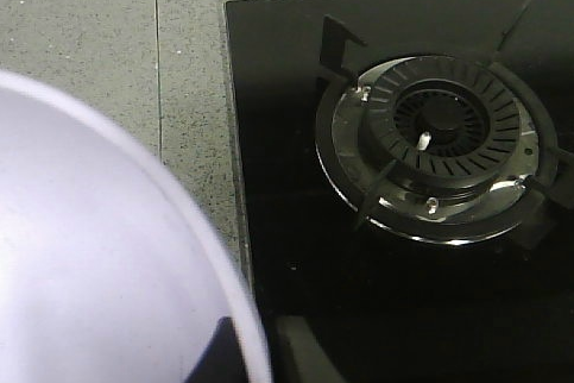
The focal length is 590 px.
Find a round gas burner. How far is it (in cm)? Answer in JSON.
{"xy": [429, 148], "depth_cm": 42.5}
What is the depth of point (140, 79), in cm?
49.3
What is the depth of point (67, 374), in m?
0.155
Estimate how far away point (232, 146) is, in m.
0.459
